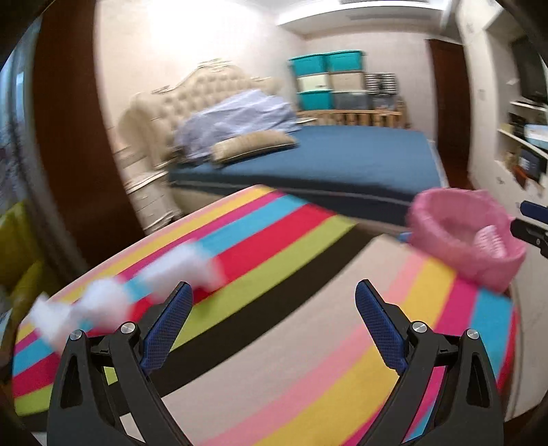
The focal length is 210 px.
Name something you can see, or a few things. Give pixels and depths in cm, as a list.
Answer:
- blurred white crumpled paper scraps (109, 294): 19.7 cm
- striped multicoloured desk (308, 343): 17.4 cm

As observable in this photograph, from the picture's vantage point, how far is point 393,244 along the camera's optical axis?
263 mm

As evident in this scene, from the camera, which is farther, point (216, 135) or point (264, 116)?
point (264, 116)

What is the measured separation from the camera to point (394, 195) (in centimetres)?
68.7

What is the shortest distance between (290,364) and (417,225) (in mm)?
260

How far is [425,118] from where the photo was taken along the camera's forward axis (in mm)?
2589

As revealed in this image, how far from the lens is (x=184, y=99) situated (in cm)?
160.1

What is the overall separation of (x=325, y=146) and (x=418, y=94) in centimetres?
295.6

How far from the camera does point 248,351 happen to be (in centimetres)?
17.5

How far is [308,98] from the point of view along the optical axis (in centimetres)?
296.8

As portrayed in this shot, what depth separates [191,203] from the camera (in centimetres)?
158.1

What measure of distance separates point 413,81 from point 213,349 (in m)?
4.137

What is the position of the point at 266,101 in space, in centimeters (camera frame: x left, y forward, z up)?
(8.9, 179.5, 121.6)

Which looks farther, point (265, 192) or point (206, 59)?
point (206, 59)

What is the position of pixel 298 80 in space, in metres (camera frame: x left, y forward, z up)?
(-0.374, 2.876, 2.399)

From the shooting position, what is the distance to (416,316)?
166mm

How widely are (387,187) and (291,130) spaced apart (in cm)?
147.4

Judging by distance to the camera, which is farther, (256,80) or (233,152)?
(256,80)
